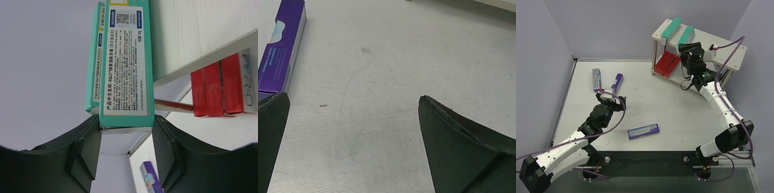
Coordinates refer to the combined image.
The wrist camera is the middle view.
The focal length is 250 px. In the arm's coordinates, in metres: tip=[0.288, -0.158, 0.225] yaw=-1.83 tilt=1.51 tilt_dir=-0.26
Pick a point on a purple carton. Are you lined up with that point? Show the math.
Purple carton: at (279, 44)
Where the gripper would land if lowered straight down: (341, 179)
Offset right in the image: about -0.105 m
Offset up in the image: about 0.175 m
Image right, in the arm's axes = (cos(yaw), sin(yaw)) = (cos(-1.83), sin(-1.83)) = (-0.256, -0.967)
Image up, in the arm's axes = (-sin(yaw), cos(yaw)) = (0.967, -0.256)
Move = offset right * image right + offset up * image up = -0.105 * (-0.256, -0.967) + 0.175 * (0.967, -0.256) = (0.196, 0.057) m
Target = tip + move = (0.288, -0.158) + (0.196, 0.057) = (0.484, -0.101) m
Distance to move = sqrt(0.196^2 + 0.057^2) = 0.204 m
Lined up (within 0.02 m)? 0.204 >= 0.02, so no
